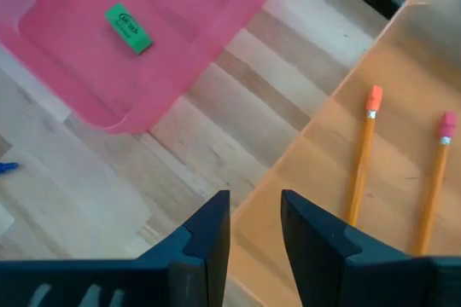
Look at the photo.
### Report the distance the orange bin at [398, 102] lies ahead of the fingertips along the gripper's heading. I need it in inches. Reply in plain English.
In the gripper's forward direction, the gap from the tips to the orange bin at [398, 102] measures 6.3 inches.

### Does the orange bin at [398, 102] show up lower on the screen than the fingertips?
No.

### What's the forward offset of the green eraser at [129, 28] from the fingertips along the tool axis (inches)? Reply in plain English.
Looking down the gripper's axis, the fingertips are behind the green eraser at [129, 28] by 7.1 inches.

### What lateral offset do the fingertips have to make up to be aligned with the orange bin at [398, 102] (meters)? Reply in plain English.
The sideways correction needed to align the end effector with the orange bin at [398, 102] is 0.142 meters to the right.

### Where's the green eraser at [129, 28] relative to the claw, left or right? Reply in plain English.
With the gripper as reference, the green eraser at [129, 28] sits to the left.

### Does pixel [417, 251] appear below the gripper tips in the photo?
Yes.

